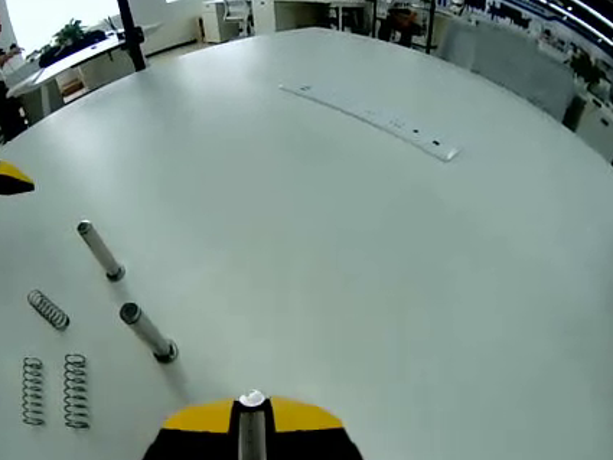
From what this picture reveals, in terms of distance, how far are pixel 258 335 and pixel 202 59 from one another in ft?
2.345

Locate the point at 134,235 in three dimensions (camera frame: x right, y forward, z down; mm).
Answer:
(-152, 241, 3)

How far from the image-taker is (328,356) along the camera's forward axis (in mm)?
180

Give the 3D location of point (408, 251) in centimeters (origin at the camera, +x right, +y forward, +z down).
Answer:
(8.5, 24.2, 1.6)

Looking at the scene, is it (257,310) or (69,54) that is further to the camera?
(69,54)

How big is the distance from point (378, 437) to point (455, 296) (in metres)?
0.121

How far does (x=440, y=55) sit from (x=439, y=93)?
450 mm

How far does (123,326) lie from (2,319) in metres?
0.148

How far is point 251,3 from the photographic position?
3196 mm

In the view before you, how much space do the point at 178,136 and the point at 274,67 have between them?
31.7 cm

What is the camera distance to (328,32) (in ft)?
2.994

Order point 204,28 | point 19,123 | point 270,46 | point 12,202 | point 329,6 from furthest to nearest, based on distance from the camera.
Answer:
point 204,28
point 329,6
point 19,123
point 270,46
point 12,202

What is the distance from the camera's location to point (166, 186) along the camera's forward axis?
0.950 ft

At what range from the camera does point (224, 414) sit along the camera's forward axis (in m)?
0.082

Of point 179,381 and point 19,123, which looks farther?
point 19,123

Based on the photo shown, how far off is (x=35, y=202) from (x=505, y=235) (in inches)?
21.74

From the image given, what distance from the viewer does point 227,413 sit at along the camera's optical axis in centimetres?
8.2

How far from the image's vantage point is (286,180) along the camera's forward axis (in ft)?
0.975

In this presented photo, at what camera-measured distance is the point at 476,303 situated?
210 millimetres

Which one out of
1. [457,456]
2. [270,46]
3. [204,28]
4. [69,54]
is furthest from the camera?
[204,28]

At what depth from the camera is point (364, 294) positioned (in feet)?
0.697

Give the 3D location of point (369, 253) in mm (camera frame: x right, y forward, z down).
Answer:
(51, 239, 18)

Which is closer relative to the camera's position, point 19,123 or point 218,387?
point 218,387
